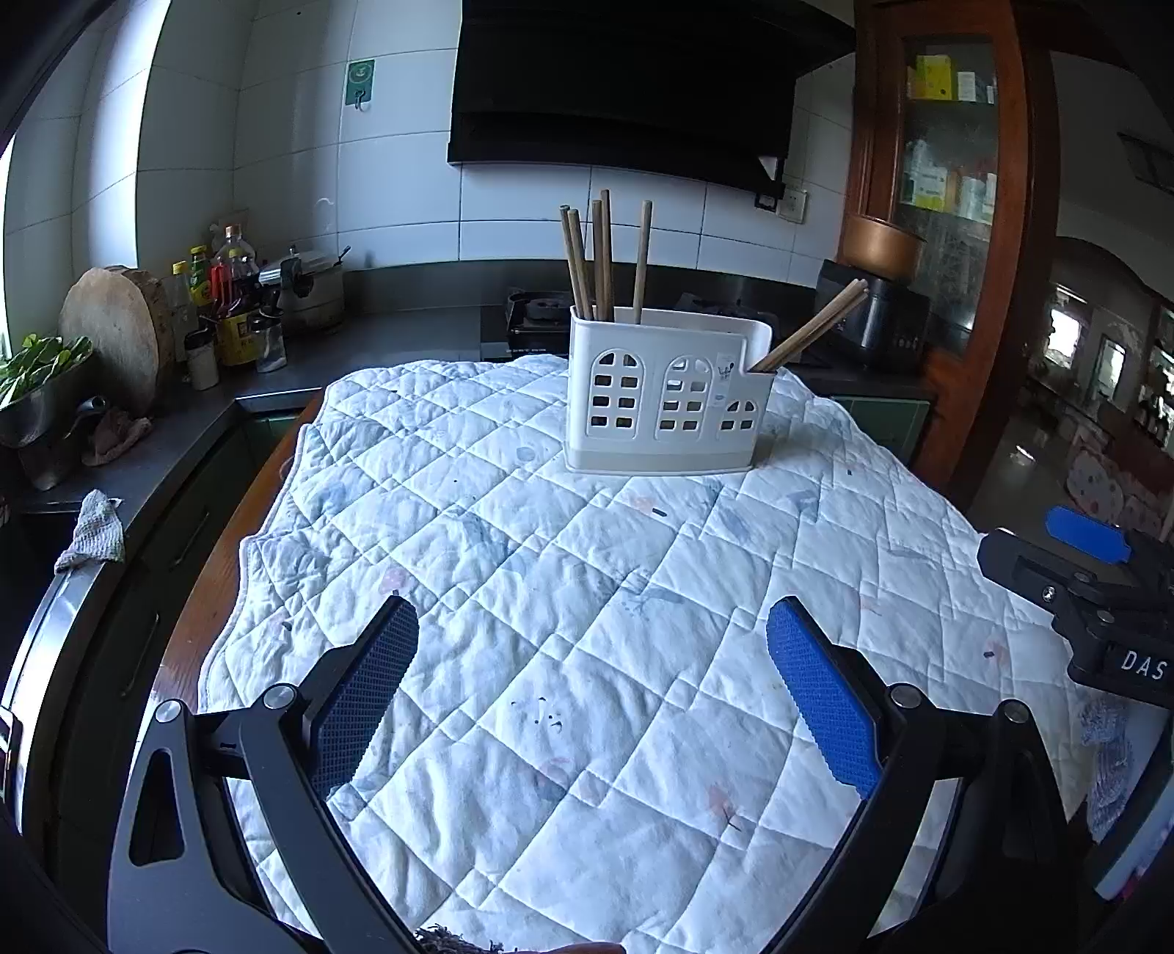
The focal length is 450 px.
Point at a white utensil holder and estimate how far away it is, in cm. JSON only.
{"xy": [662, 395], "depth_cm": 38.3}
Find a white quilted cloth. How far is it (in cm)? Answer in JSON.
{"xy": [593, 756], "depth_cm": 19.8}
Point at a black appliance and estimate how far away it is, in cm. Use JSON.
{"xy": [882, 332], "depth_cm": 88.1}
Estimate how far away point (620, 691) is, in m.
0.232
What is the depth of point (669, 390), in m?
0.381
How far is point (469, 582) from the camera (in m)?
0.295
